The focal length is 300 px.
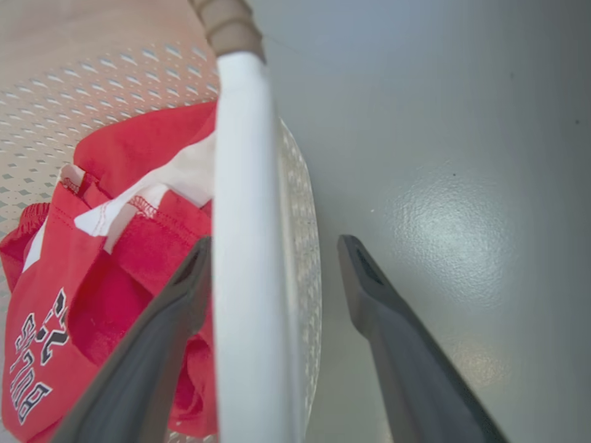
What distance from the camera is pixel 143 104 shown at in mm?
156

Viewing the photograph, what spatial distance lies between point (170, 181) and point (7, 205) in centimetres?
17.5

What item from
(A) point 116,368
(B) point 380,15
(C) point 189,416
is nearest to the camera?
(A) point 116,368

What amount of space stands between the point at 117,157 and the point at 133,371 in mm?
132

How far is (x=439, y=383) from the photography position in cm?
6.1

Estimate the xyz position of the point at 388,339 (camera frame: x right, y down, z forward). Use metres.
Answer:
(0.021, 0.027, 0.072)

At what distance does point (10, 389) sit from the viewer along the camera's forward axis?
0.462ft

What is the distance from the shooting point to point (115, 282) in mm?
133

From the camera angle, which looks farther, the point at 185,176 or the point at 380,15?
the point at 380,15

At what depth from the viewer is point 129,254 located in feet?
0.415

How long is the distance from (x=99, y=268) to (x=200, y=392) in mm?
69

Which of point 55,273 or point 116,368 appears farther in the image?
point 55,273

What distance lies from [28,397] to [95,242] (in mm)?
90

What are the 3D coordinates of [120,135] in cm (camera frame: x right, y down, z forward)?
(-9.5, -4.7, 15.5)

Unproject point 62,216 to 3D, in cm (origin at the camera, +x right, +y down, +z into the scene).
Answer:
(-12.6, -0.2, 15.1)

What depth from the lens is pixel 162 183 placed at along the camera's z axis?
5.17 inches

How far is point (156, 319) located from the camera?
68 millimetres

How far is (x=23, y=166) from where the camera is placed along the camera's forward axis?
0.195 metres

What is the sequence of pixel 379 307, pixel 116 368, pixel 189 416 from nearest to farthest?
pixel 116 368 → pixel 379 307 → pixel 189 416

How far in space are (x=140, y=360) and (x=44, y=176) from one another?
0.749 feet

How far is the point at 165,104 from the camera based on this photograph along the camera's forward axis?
0.155 meters

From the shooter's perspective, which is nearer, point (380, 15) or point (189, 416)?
point (189, 416)

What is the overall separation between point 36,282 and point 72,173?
0.216 ft
